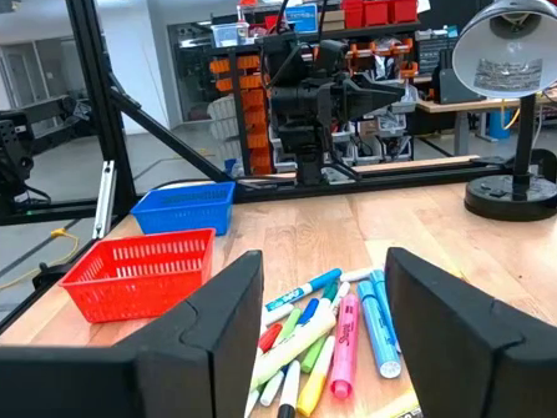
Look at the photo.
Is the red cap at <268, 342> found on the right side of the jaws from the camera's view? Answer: No.
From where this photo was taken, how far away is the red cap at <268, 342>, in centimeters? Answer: 36.6 centimeters.
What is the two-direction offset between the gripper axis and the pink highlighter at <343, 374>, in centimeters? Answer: Right by 3.6 centimeters and down by 18.2 centimeters.
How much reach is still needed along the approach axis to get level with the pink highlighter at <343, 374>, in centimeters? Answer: 14.4 centimeters.
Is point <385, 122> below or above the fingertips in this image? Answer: Above.
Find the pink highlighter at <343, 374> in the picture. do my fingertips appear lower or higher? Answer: Higher.
